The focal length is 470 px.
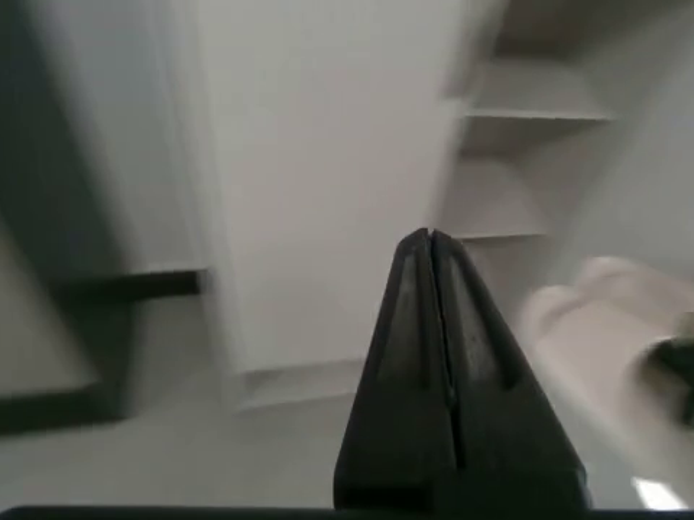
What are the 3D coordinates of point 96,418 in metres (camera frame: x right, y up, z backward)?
(-0.395, -0.250, -0.778)

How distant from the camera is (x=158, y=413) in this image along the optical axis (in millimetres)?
828

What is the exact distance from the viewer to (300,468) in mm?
784

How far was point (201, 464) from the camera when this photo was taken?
0.79 meters

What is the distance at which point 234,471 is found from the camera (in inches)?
30.79

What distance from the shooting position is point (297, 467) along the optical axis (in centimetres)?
78.5

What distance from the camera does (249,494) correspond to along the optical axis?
0.78 m

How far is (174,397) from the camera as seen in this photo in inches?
32.38

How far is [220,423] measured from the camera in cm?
79.4

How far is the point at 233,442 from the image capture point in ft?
2.62
